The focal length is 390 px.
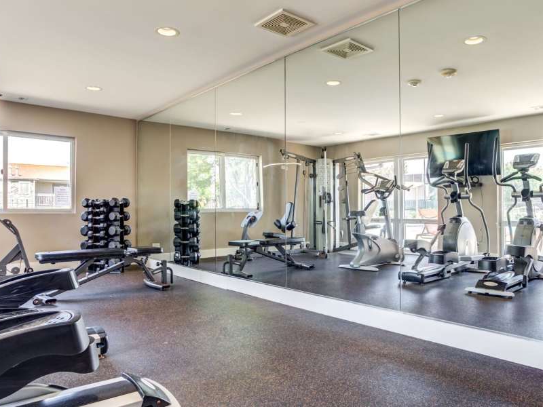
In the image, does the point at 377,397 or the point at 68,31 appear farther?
the point at 68,31

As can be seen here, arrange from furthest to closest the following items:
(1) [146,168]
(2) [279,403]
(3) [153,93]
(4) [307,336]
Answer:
(1) [146,168]
(3) [153,93]
(4) [307,336]
(2) [279,403]

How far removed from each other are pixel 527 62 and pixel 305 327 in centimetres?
257

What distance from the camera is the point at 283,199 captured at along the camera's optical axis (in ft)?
14.7

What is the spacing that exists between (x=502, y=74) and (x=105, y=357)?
11.1 ft

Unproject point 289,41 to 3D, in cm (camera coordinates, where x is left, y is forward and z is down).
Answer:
(-18, 387, -160)

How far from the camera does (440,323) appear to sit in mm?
2831

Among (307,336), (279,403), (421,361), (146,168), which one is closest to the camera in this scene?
(279,403)

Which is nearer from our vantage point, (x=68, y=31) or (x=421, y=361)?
(x=421, y=361)

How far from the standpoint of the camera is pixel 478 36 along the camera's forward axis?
2.84m

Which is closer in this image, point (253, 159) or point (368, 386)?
point (368, 386)

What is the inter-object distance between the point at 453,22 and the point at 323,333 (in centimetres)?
262

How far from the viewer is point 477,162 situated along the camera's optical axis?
2.84 meters

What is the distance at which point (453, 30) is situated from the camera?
2.93 m

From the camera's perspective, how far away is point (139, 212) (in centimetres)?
737

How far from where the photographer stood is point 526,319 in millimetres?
2647

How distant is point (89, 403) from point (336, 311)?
2.60 m

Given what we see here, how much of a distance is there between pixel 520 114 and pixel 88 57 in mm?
4196

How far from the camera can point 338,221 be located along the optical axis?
3963 millimetres

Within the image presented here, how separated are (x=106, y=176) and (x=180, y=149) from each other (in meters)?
1.69

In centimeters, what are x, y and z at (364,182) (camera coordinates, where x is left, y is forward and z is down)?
(-84, 349, -19)

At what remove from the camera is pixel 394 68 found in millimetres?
3230

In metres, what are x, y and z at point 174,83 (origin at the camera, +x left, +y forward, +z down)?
(1.28, 5.28, -1.58)
